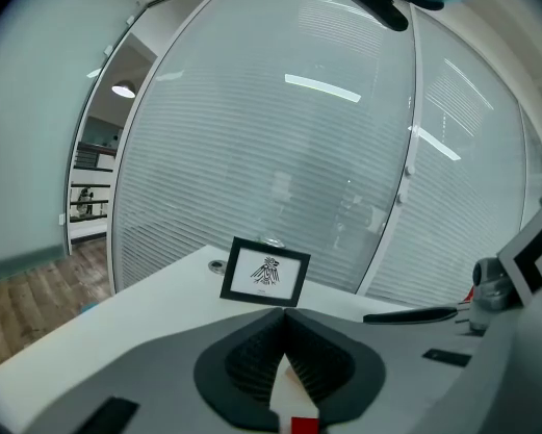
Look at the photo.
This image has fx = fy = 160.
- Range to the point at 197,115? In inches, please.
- approximately 18.4 inches
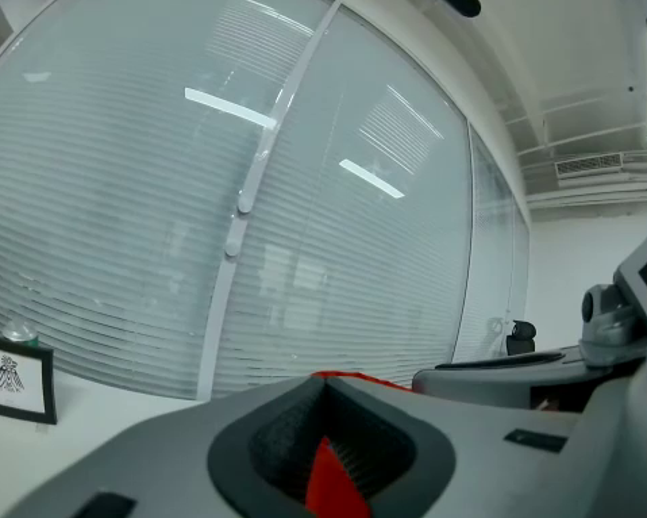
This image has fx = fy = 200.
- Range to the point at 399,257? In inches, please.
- approximately 25.5 inches
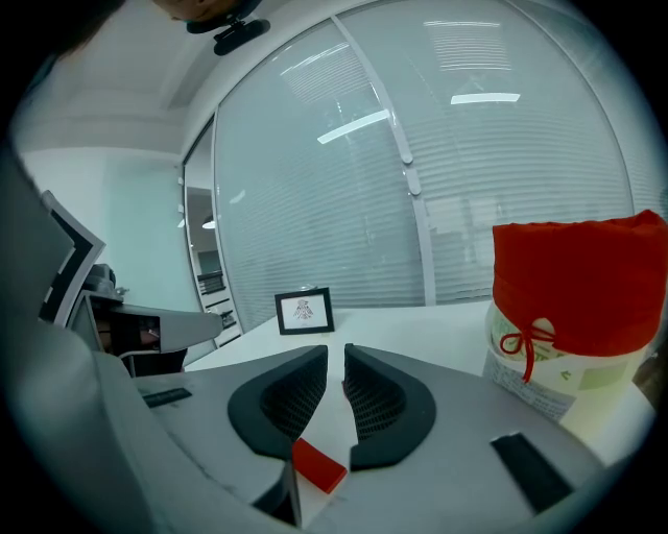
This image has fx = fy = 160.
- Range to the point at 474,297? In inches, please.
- approximately 14.1 inches
